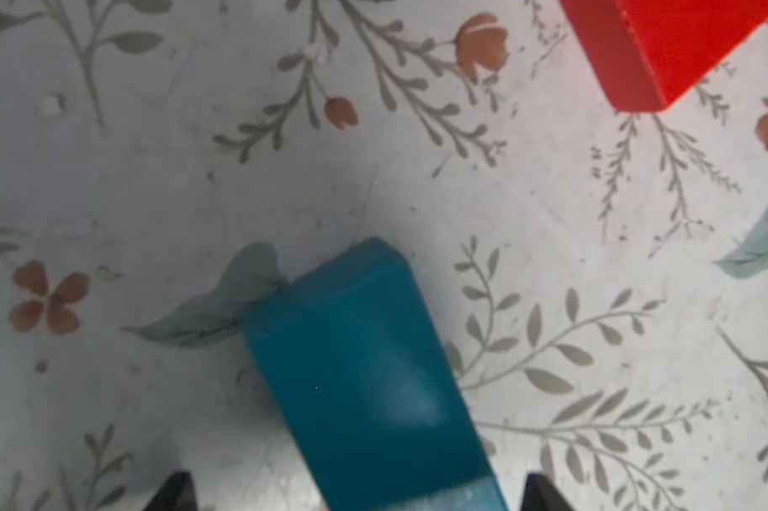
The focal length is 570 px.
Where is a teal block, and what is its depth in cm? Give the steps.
Location: (342, 336)
Opposite edges: (310, 468), (460, 395)
Size in the image = sqrt((460 - 310)**2 + (468 - 395)**2) = 167 px
True size ~ 2.8 cm
Depth = focal length * true size / size in the image = 570 * 2.8 / 167 = 9.6 cm
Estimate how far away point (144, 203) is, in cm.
9.6
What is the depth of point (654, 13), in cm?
10.2
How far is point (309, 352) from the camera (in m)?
0.092
